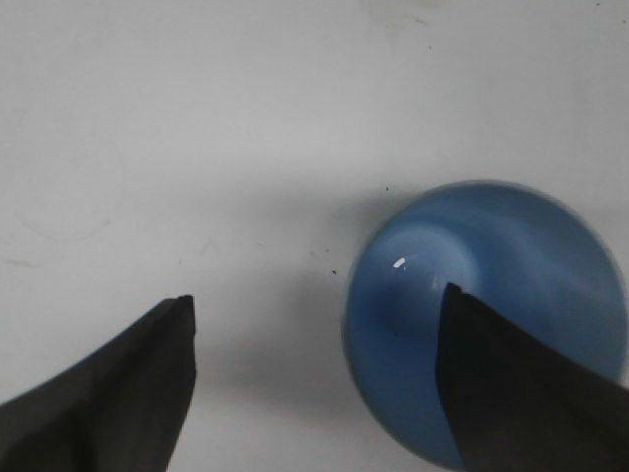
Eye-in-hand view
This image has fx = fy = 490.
Query: Tell me the distance between the camera and the surface at [365, 46]. In cm, please. Answer in a sentence.
Result: The surface at [365, 46] appears at a camera distance of 20.9 centimetres.
Query: Tell me the distance between the camera and the surface at [107, 402]. In cm, please. Answer in a sentence.
Result: The surface at [107, 402] appears at a camera distance of 7.6 centimetres.
Query: Tell me the distance between the camera and the surface at [554, 60]. In cm, please. Answer in a sentence.
Result: The surface at [554, 60] appears at a camera distance of 21.1 centimetres.
